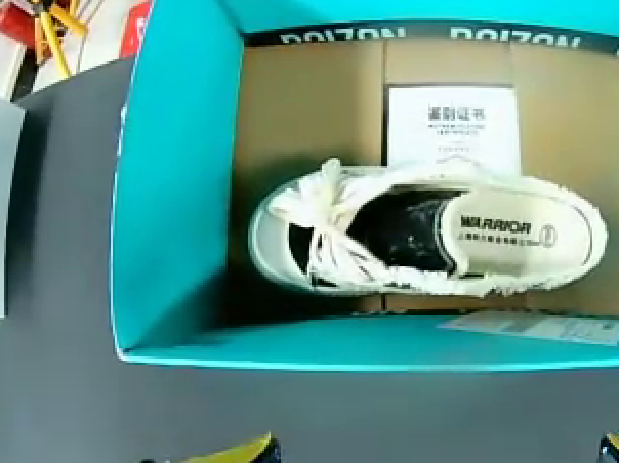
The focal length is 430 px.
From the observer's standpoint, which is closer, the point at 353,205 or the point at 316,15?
the point at 353,205

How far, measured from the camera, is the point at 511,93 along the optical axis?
0.332 m

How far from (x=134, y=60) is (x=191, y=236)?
0.952 ft

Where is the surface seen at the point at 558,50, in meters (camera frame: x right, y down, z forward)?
(0.208, -0.174, 0.320)

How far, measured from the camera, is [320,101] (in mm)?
381

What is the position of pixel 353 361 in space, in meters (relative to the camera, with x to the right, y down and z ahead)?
(0.019, 0.060, 0.194)

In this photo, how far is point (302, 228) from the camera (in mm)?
304

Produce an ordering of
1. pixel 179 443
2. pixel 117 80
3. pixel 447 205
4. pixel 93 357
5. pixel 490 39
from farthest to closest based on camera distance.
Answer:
pixel 117 80 > pixel 93 357 > pixel 179 443 > pixel 490 39 > pixel 447 205

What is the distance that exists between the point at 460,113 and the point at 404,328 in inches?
7.58

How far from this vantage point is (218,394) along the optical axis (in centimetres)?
37.7

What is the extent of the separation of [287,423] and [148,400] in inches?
6.19

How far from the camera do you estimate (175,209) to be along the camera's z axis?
11.93 inches

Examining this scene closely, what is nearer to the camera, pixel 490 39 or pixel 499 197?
pixel 499 197

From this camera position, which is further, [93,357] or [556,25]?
[93,357]

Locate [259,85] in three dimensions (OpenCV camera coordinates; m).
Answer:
(-0.055, -0.139, 0.400)

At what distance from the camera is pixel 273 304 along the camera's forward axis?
36.2cm

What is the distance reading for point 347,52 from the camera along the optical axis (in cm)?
38.0

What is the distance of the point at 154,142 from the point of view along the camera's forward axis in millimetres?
280

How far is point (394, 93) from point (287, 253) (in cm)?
17.0

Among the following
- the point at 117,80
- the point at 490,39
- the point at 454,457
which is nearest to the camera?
the point at 454,457

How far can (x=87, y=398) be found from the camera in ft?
1.411

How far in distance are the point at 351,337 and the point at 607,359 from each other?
14.6 centimetres

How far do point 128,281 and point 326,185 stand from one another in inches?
5.43
